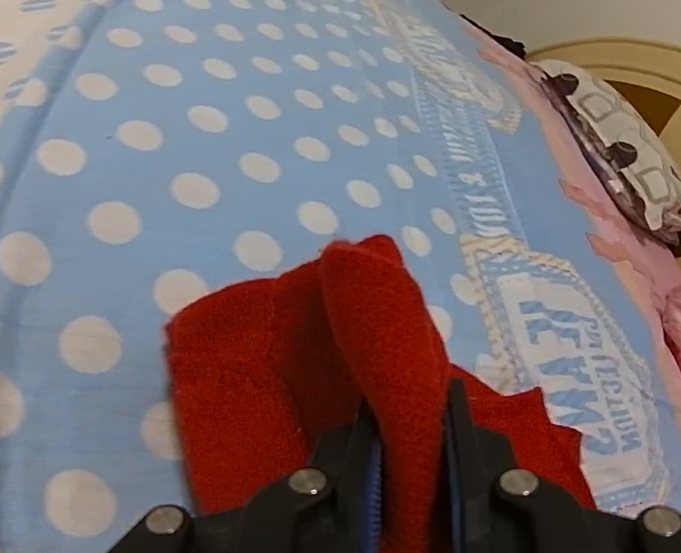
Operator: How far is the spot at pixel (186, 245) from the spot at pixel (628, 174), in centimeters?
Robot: 93.6 cm
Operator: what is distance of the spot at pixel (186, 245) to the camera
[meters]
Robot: 0.251 m
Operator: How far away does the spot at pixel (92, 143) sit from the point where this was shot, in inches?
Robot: 9.7 in
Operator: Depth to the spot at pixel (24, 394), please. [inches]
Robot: 6.3 in
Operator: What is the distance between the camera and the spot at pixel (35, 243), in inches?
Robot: 7.8 in
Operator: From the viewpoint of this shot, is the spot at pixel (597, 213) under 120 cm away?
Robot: yes
